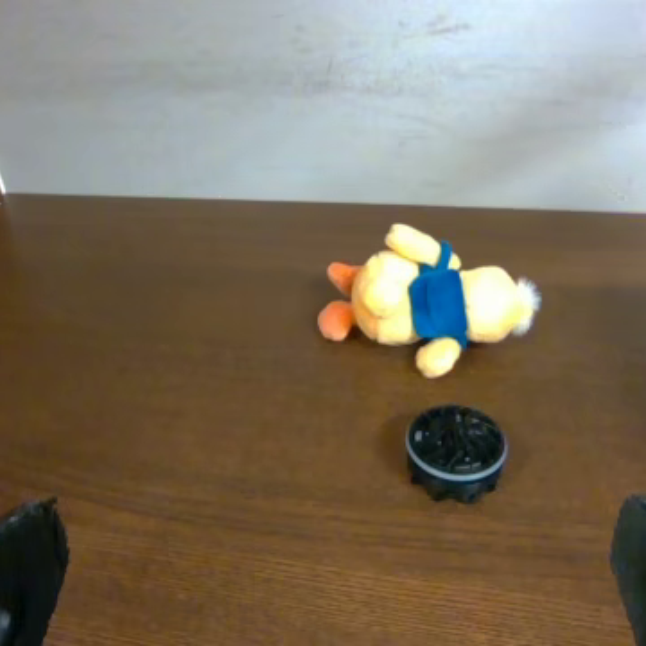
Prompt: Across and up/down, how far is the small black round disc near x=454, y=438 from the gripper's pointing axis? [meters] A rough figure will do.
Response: You'd move 0.06 meters right and 0.12 meters down.

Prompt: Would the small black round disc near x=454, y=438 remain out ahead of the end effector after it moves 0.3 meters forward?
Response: No.

